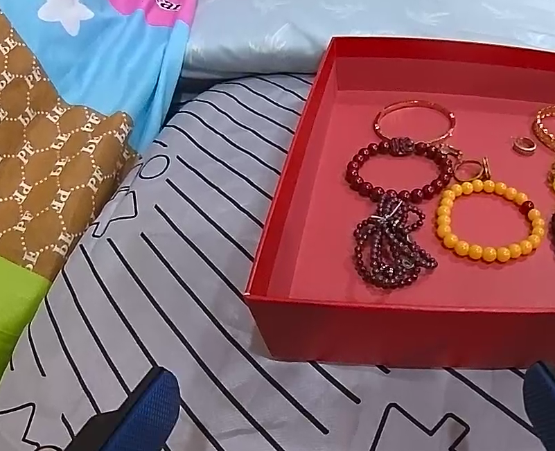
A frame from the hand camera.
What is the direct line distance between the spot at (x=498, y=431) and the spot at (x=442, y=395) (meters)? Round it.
0.03 m
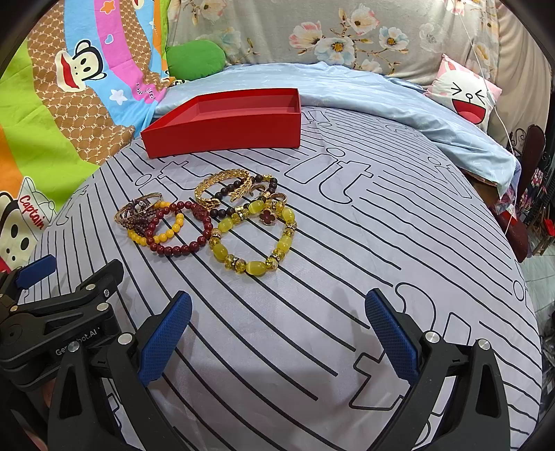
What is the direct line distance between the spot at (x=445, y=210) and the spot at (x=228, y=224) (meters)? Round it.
0.23 m
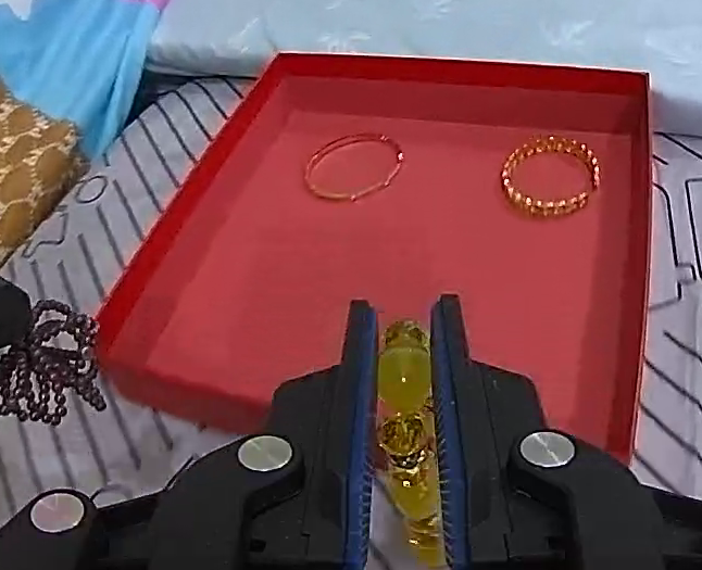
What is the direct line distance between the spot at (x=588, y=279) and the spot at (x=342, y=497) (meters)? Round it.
0.27 m
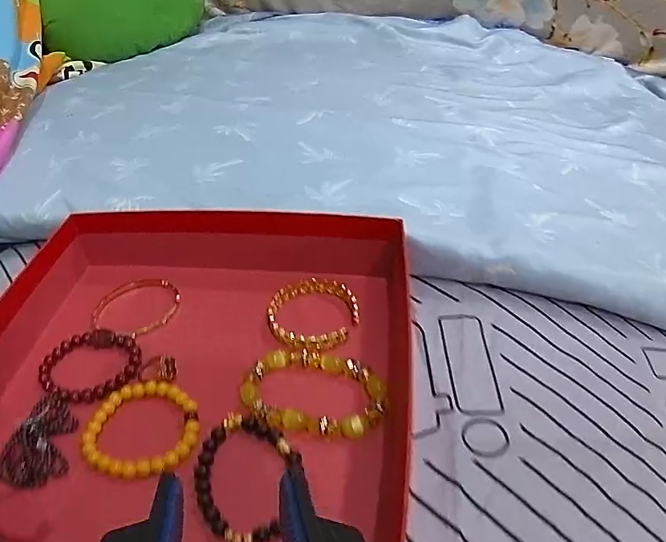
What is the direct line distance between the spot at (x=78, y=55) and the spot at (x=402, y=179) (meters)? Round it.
0.71 m
